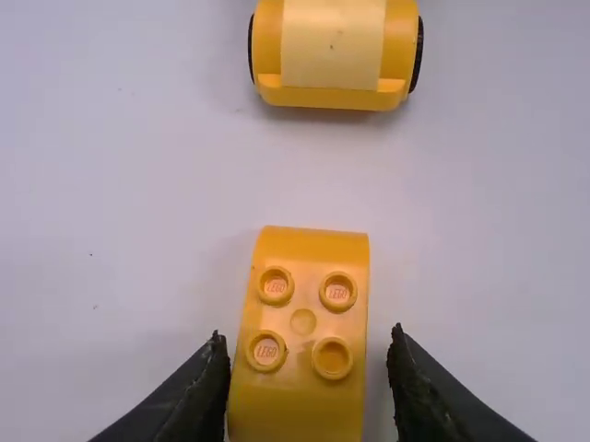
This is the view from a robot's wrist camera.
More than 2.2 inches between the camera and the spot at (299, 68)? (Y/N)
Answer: Y.
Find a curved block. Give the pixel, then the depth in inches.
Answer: (302, 322), 3 inches
